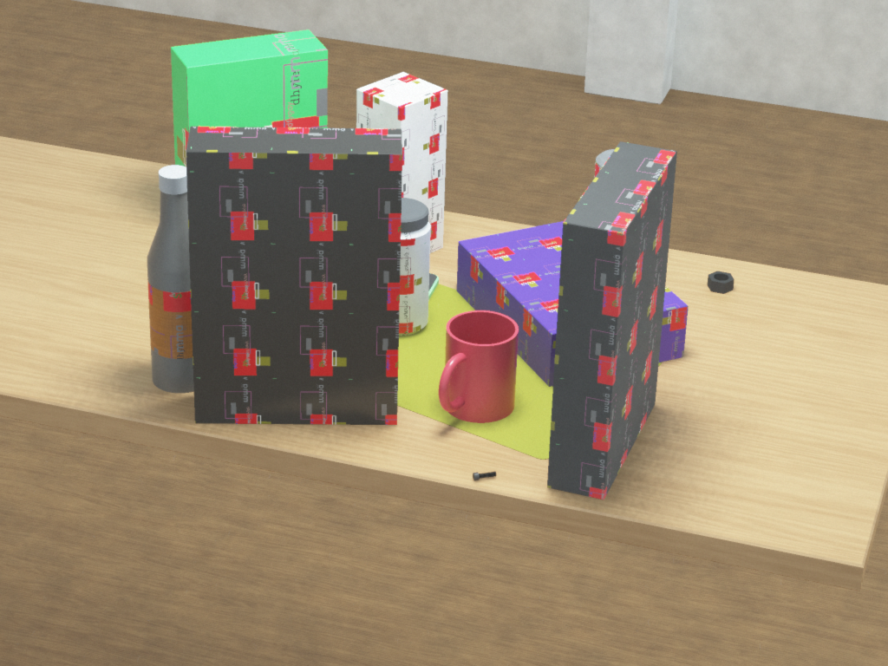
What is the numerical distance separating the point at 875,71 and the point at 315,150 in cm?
331.0

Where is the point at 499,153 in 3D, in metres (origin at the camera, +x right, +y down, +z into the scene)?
(0.124, -0.404, 4.939)

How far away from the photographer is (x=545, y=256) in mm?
2352

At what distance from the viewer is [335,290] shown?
6.853 feet

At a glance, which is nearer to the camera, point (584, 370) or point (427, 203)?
point (584, 370)

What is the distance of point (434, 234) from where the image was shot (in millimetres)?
2478

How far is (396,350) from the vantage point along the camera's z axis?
212.3 centimetres

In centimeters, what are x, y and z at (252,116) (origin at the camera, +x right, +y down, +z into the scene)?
(-21.3, -24.2, 245.8)

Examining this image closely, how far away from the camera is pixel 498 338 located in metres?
2.199

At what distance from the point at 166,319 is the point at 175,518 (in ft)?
5.020

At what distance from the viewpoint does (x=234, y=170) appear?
79.67 inches

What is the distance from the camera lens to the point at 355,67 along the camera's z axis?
5.347 metres

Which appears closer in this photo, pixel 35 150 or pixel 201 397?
pixel 201 397

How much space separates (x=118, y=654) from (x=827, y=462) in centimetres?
152.7

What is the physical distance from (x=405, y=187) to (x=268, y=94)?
0.627 ft

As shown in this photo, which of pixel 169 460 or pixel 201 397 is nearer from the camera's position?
pixel 201 397

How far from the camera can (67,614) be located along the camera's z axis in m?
3.418

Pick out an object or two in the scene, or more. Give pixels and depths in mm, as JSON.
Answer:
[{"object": "box", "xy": [295, 274], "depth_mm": 2079}, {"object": "nut", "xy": [721, 282], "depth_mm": 2417}]
